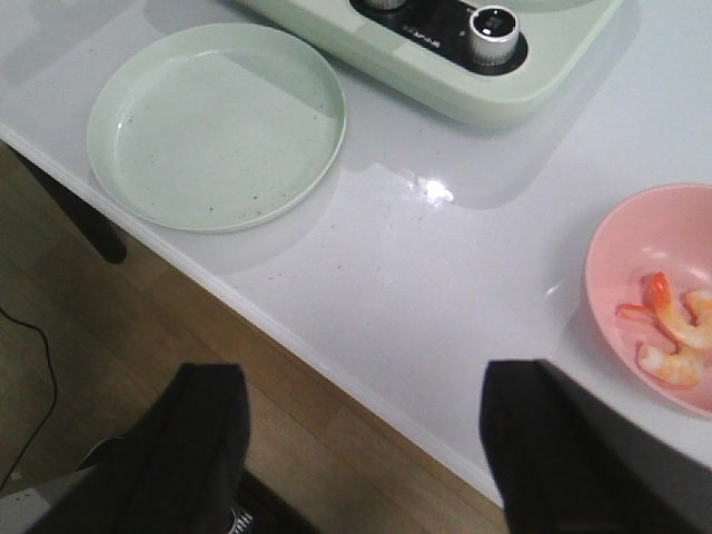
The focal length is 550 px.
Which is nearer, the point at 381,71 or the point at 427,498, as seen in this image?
the point at 381,71

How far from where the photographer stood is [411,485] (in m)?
1.01

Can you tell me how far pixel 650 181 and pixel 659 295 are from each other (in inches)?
3.85

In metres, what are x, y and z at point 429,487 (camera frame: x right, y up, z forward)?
(0.142, -0.429, 1.013)

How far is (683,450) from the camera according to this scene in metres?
0.31

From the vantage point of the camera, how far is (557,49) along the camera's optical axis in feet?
1.19

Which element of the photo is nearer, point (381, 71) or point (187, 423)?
point (187, 423)

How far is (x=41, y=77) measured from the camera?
17.75 inches

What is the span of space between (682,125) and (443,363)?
0.844 feet

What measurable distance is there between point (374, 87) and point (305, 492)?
2.707ft

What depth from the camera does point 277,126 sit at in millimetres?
412

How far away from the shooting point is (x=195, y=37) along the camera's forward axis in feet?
1.43

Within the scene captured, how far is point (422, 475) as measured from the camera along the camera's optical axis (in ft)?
3.35

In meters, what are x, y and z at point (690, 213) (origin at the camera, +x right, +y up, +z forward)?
(0.199, 0.024, 0.327)

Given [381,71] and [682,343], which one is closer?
[682,343]

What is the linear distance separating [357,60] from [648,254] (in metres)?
0.23

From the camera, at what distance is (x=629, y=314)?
33.5 centimetres
